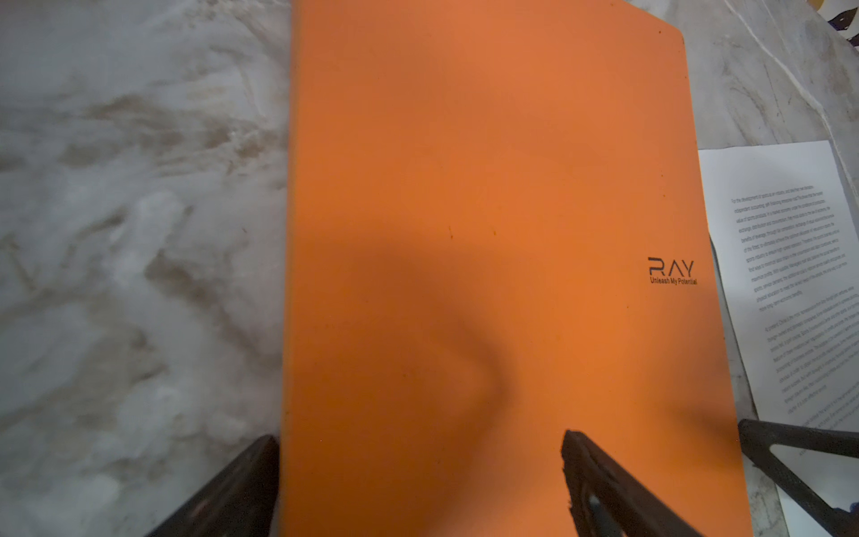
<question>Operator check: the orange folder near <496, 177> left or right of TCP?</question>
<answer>right</answer>
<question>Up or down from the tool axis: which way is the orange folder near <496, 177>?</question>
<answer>Up</answer>
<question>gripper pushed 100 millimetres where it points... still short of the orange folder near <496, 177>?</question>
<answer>No</answer>
